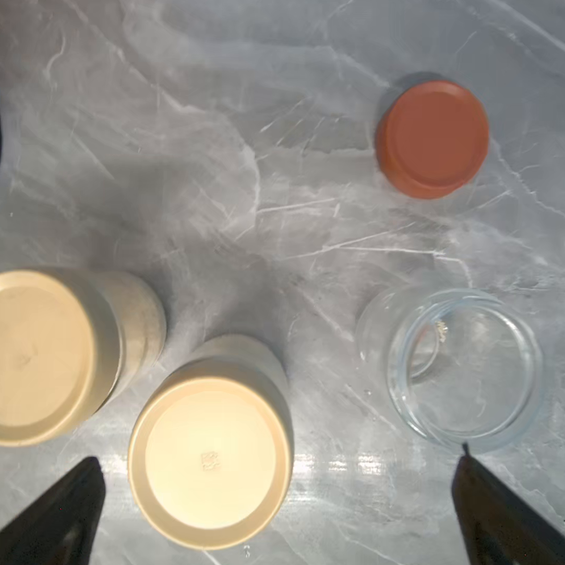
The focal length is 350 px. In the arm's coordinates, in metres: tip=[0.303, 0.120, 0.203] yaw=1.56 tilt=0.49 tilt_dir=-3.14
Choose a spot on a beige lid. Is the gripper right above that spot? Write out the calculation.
Beige lid: at (210, 447)
Spot straight below the gripper: (281, 349)
Error right in the image ≈ -0.035 m
Error up in the image ≈ -0.027 m
Image right, in the arm's axes = (cos(yaw), sin(yaw)) = (cos(1.56), sin(1.56)) = (0.011, 1.000)
Image up, in the arm's axes = (-sin(yaw), cos(yaw)) = (-1.000, 0.011)
Move = error right × image right + error up × image up = -0.035 × (0.011, 1.000) + (-0.027) × (-1.000, 0.011) = (0.027, -0.035) m
Target = tip + move = (0.303, 0.120) + (0.027, -0.035) = (0.330, 0.085) m
Length of the move = √(0.027² + (-0.035)²) = 0.044 m
Lined up (within 0.02 m)? 0.044 ≥ 0.02, so no
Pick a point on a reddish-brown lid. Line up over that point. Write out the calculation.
Reddish-brown lid: at (432, 136)
Spot straight below the gripper: (281, 349)
Error right in the image ≈ 0.115 m
Error up in the image ≈ 0.158 m
Image right, in the arm's axes = (cos(yaw), sin(yaw)) = (cos(1.56), sin(1.56)) = (0.011, 1.000)
Image up, in the arm's axes = (-sin(yaw), cos(yaw)) = (-1.000, 0.011)
Move = error right × image right + error up × image up = 0.115 × (0.011, 1.000) + 0.158 × (-1.000, 0.011) = (-0.157, 0.117) m
Target = tip + move = (0.303, 0.120) + (-0.157, 0.117) = (0.146, 0.237) m
Length of the move = √((-0.157)² + 0.117²) = 0.196 m
Already lined up (within 0.02 m)? 0.196 ≥ 0.02, so no
